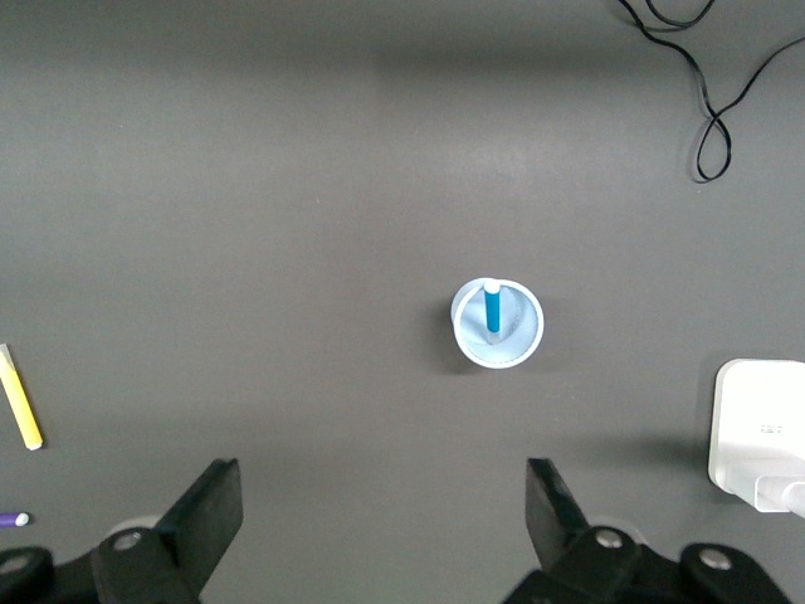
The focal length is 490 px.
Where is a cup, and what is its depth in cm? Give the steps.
Location: (523, 336)
Edges: (497, 279), (497, 369)
Span in the image = 369 − 279 = 90 px
Actual span ≈ 9.5 cm
Distance from the camera = focal length × actual span / span in the image = 490 × 9.5 / 90 = 51.7 cm
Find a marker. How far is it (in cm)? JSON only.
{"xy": [491, 312], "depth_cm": 51.7}
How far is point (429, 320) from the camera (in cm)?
58.6
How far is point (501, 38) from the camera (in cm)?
55.7
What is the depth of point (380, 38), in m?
0.554
